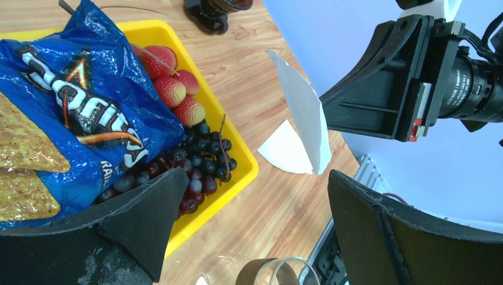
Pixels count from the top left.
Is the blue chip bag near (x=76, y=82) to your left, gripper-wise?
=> yes
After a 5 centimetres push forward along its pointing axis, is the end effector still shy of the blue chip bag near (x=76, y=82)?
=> yes
